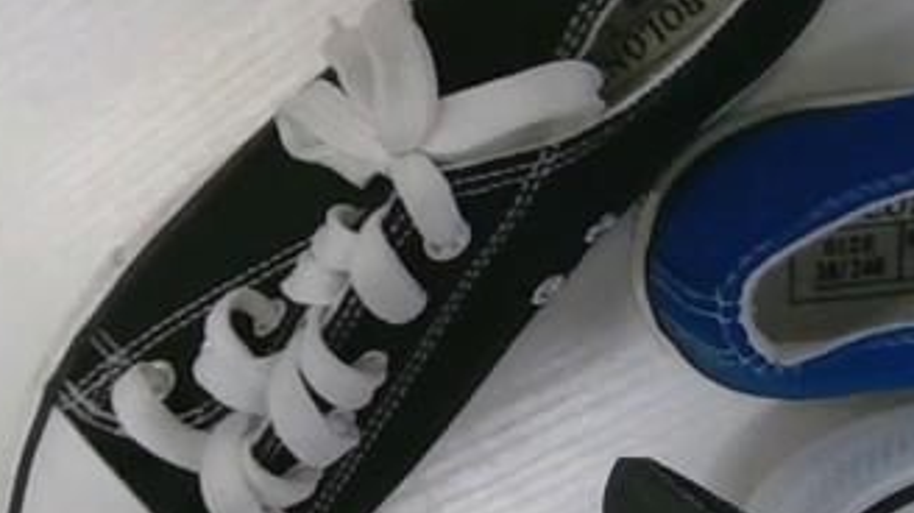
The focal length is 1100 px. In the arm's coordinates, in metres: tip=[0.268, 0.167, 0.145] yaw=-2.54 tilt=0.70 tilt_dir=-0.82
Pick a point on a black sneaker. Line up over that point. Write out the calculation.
Black sneaker: pixel (254, 377)
Where the gripper would land: (333, 378)
Error right in the picture ≈ -0.018 m
Error up in the picture ≈ -0.003 m
Picture right, in the arm's axes = (cos(yaw), sin(yaw)) = (cos(-2.54), sin(-2.54)) = (-0.824, -0.566)
Picture up, in the arm's axes = (-sin(yaw), cos(yaw)) = (0.566, -0.824)
Move = error right × picture right + error up × picture up = -0.018 × (-0.824, -0.566) + (-0.003) × (0.566, -0.824) = (0.013, 0.013) m
Target = tip + move = (0.268, 0.167) + (0.013, 0.013) = (0.281, 0.180) m
Length of the move = √(0.013² + 0.013²) = 0.018 m
Lined up already (within 0.02 m)? 0.018 < 0.02, so yes
